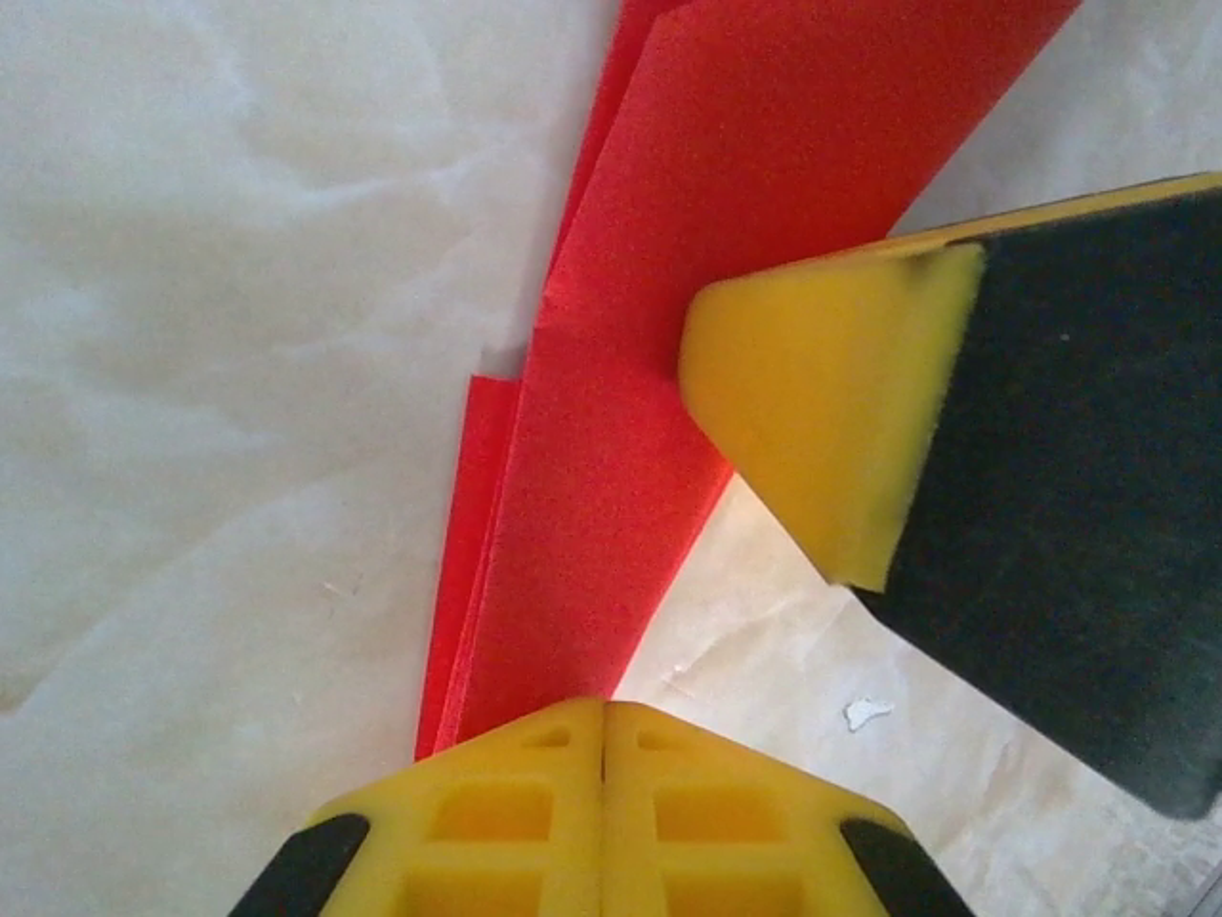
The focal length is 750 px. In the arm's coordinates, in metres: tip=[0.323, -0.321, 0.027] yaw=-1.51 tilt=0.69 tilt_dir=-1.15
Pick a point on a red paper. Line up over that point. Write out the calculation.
Red paper: pixel (774, 132)
Spot straight below the gripper: (561, 706)
Offset right in the picture ~ 0.031 m
Offset up in the picture ~ 0.074 m
Picture right, in the arm's axes = (cos(yaw), sin(yaw)) = (cos(-1.51), sin(-1.51)) = (0.061, -0.998)
Picture up, in the arm's axes = (-sin(yaw), cos(yaw)) = (0.998, 0.061)
Move = offset right * picture right + offset up * picture up = 0.031 * (0.061, -0.998) + 0.074 * (0.998, 0.061) = (0.076, -0.026) m
New position = tip + move = (0.323, -0.321) + (0.076, -0.026) = (0.399, -0.347) m
Distance to move = sqrt(0.076**2 + (-0.026)**2) = 0.080 m
Lined up before moving (within 0.02 m)? 0.080 >= 0.02, so no
